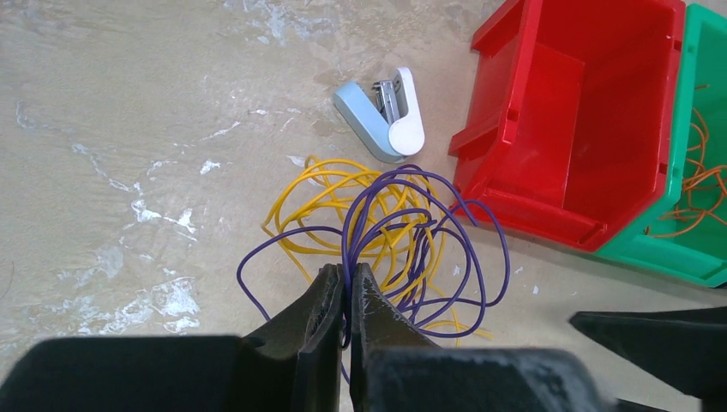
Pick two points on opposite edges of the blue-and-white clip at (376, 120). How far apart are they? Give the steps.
True span: about 4.7 cm
Edge pixels: (352, 128), (418, 109)
Span in pixels = sqrt((418 - 352)^2 + (128 - 109)^2) = 69 px
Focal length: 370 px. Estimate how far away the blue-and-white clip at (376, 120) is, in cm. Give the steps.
Distance = focal length * true span / span in pixels = 370 * 4.7 / 69 = 25.2 cm
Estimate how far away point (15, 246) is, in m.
0.216
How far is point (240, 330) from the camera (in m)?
0.241
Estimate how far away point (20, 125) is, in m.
0.222
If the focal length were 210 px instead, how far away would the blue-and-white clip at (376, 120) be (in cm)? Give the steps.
Distance = focal length * true span / span in pixels = 210 * 4.7 / 69 = 14.3 cm
